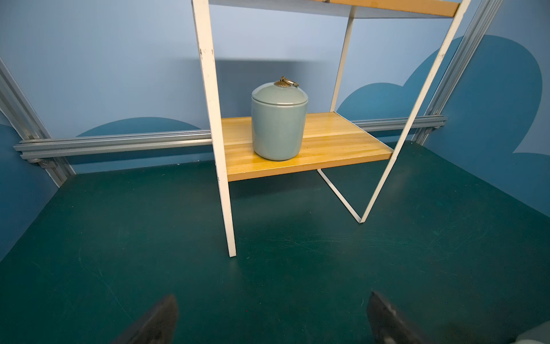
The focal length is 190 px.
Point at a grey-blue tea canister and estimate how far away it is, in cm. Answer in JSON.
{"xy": [279, 101], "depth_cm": 22.0}
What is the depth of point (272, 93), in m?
0.225
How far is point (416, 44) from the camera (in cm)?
59.2
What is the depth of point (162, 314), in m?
0.083
